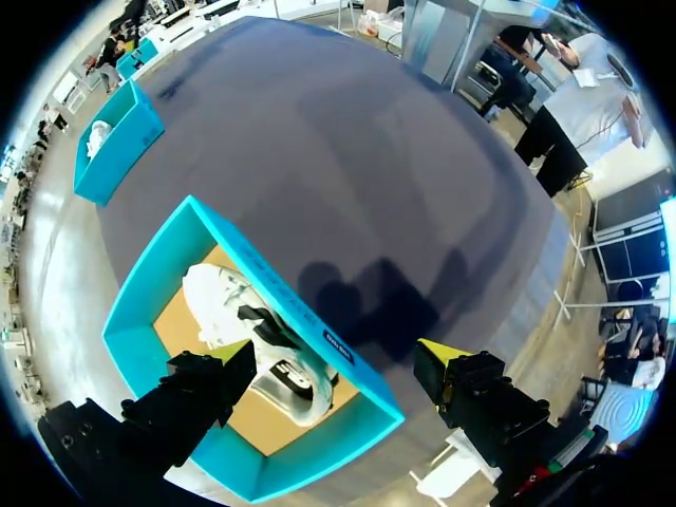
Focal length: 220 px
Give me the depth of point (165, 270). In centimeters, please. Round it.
roughly 28 cm
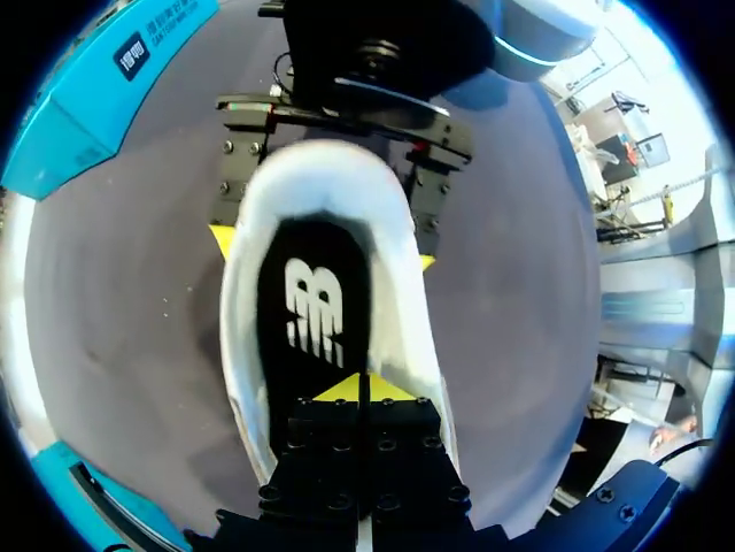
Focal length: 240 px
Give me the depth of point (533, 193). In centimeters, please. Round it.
roughly 21 cm
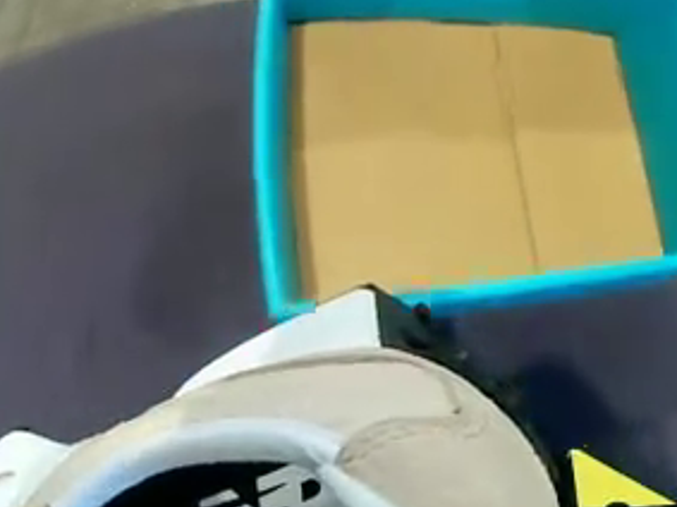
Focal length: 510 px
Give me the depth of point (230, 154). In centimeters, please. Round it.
roughly 45 cm
